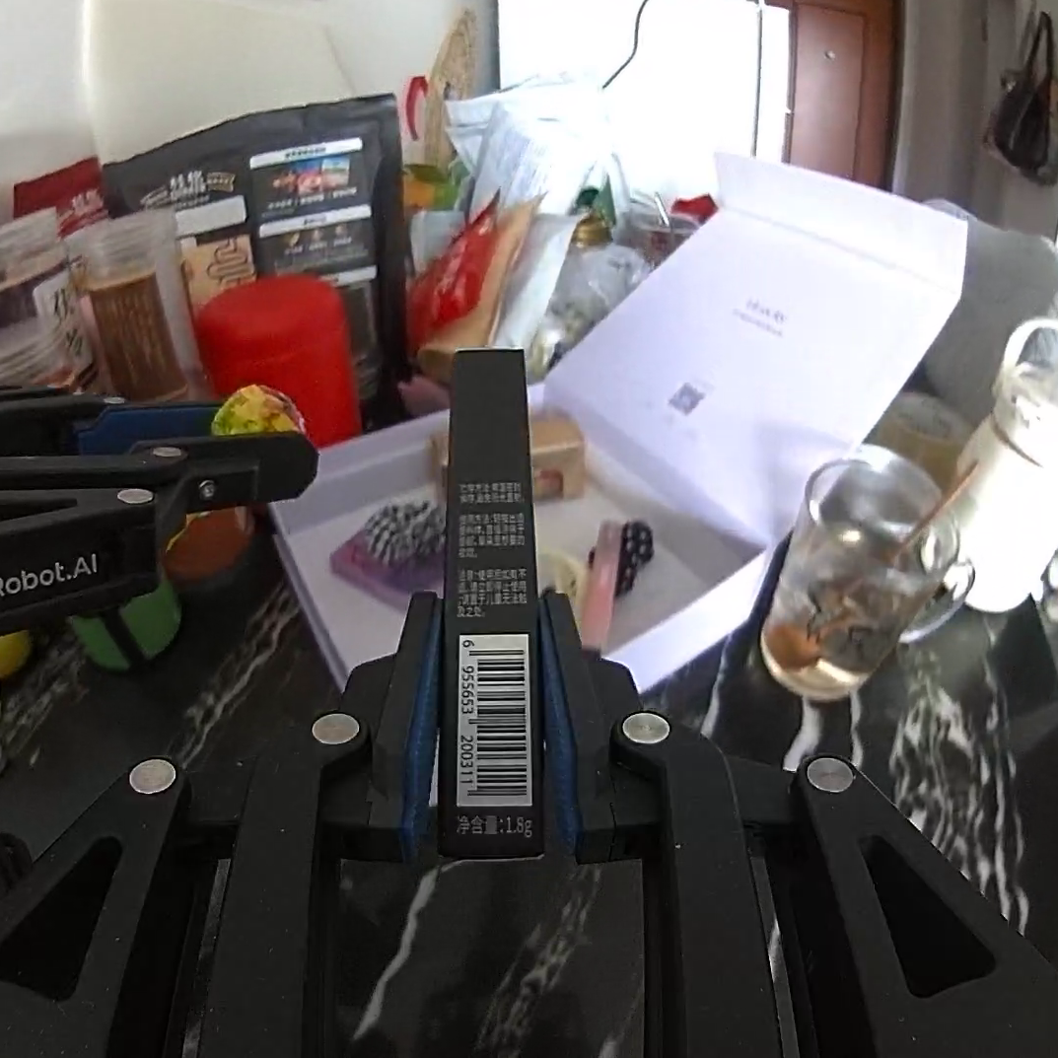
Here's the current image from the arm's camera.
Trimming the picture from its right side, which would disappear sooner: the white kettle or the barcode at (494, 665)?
the white kettle
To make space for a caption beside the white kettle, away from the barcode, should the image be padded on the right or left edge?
right
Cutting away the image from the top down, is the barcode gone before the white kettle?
no
